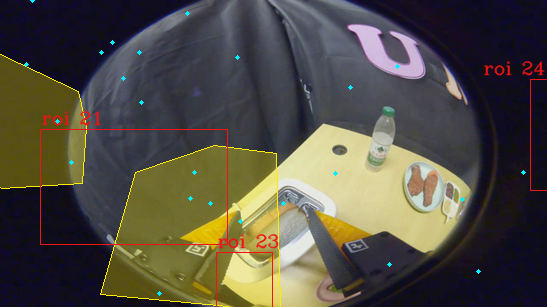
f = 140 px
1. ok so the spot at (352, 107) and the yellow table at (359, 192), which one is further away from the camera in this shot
The spot at (352, 107).
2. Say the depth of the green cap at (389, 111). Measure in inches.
9.0 in.
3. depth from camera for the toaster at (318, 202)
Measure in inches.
7.1 in.
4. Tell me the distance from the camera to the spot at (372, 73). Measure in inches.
13.0 in.
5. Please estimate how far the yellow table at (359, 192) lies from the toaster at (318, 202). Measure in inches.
9.2 in.
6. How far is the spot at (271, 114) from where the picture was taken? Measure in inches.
23.0 in.
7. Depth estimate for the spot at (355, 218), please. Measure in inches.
11.1 in.
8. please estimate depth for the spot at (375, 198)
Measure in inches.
11.9 in.
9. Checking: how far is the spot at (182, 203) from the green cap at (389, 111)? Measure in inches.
30.9 in.
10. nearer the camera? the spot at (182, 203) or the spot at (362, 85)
The spot at (362, 85).
